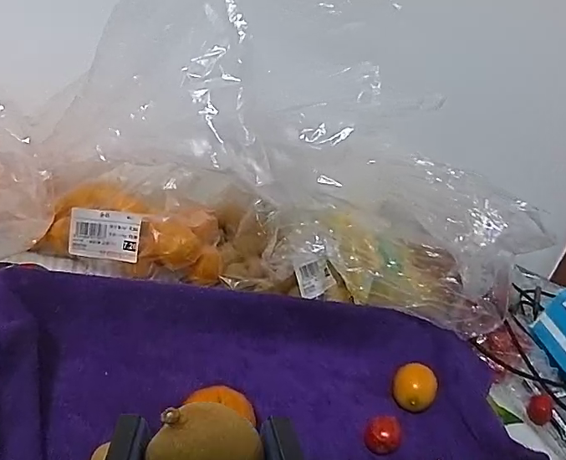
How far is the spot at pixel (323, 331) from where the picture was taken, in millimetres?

Somewhere near 375 millimetres.

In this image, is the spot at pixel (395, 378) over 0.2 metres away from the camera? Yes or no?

yes

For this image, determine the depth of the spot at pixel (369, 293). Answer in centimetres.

40.3 centimetres from the camera.

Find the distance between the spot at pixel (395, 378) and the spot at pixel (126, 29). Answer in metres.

Just about 0.289 metres.

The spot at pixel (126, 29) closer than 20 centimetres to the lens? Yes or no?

no

